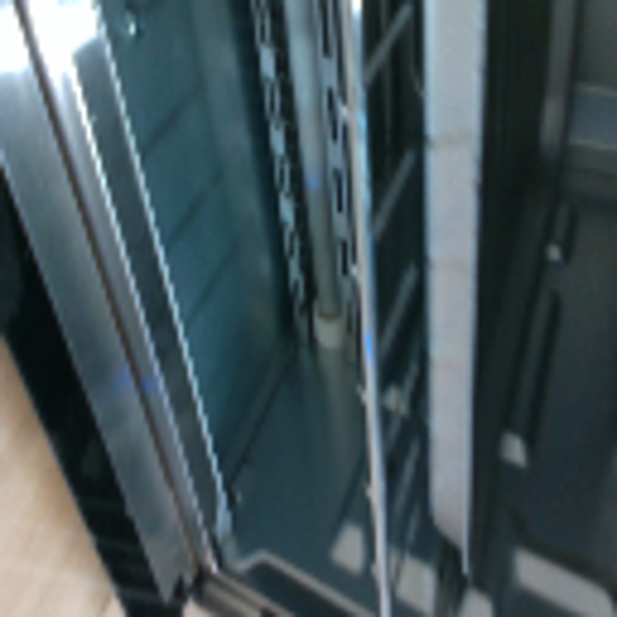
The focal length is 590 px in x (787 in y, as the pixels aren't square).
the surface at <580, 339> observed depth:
25.4 cm
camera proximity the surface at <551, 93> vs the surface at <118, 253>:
The surface at <118, 253>
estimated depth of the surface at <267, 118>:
22.2 cm
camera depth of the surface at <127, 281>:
16.2 cm
